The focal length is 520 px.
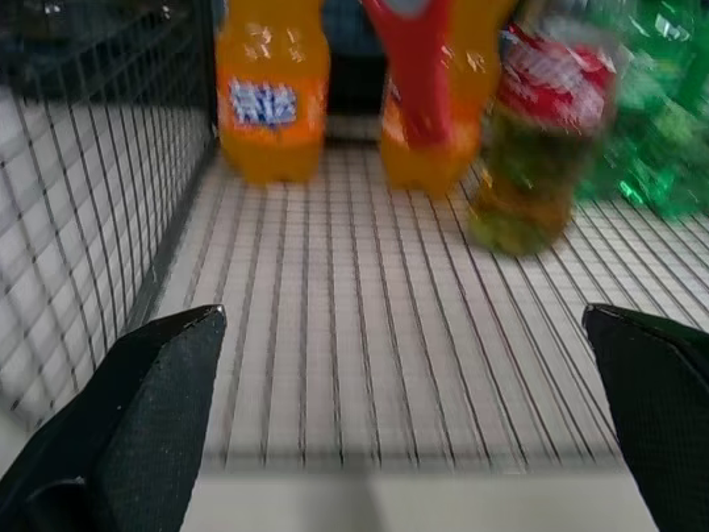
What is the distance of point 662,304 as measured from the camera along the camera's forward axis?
0.239m

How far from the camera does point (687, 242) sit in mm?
291

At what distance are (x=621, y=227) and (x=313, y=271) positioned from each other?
0.608 feet

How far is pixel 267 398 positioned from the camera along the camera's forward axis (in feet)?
0.571

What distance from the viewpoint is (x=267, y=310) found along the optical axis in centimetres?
21.0

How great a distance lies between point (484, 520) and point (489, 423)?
35mm

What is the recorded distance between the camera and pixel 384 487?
0.152 meters

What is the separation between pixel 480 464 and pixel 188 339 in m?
0.112

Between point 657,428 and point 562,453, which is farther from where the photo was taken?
point 562,453

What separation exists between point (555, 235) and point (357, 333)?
0.405ft

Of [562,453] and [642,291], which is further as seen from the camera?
[642,291]

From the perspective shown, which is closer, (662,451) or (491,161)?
(662,451)

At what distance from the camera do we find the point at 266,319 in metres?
0.206

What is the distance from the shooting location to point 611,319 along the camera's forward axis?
3.60 inches

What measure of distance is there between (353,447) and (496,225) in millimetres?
146

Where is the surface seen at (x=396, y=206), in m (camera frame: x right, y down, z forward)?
(0.024, -0.034, 0.295)

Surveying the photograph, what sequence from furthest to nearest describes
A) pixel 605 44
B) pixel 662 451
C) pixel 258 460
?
pixel 605 44 > pixel 258 460 > pixel 662 451

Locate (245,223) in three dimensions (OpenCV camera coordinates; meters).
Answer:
(-0.054, -0.021, 0.262)

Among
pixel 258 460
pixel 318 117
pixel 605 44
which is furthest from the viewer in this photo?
pixel 318 117

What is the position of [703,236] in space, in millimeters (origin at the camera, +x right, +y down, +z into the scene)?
(204, -17, 299)

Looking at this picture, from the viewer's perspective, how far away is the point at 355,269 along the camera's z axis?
239 mm

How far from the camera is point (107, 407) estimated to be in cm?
6.3

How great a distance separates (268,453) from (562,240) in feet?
0.646
